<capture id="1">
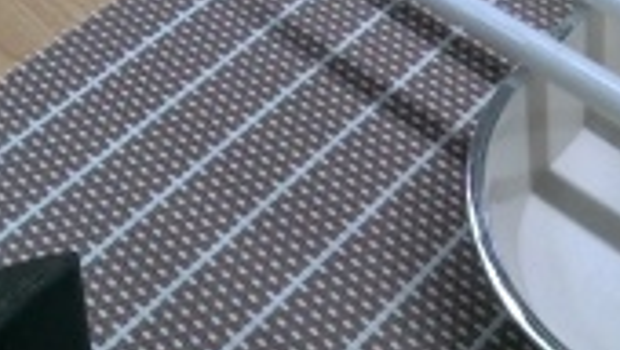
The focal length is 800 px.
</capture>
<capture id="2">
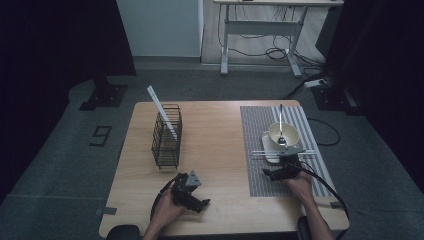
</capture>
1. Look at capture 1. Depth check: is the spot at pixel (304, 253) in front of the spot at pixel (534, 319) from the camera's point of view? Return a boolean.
false
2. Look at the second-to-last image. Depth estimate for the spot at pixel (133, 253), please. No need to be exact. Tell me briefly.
Around 0.12 metres.
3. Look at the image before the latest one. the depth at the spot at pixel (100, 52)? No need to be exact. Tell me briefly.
Depth: 0.14 metres.
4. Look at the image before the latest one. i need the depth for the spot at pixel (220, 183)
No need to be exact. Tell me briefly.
Maybe 0.13 metres.
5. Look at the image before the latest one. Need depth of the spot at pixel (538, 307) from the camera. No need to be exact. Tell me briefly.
Maybe 0.11 metres.
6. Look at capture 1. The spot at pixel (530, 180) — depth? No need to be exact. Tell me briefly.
Roughly 0.11 metres from the viewpoint.
